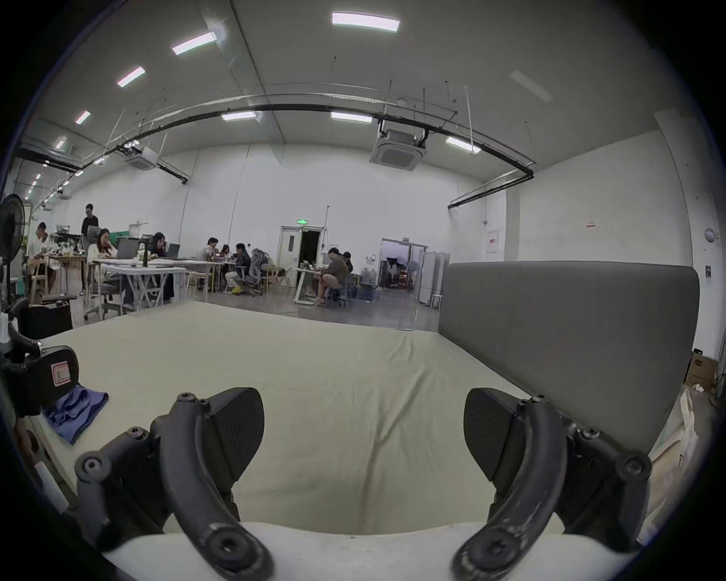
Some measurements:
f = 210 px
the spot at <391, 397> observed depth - 61.4 centimeters.
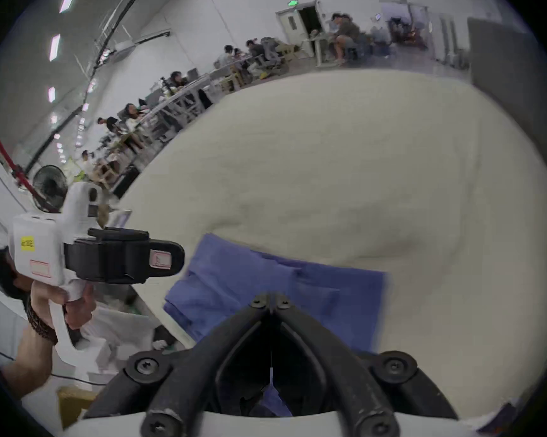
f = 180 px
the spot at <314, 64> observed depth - 343.1 centimeters.
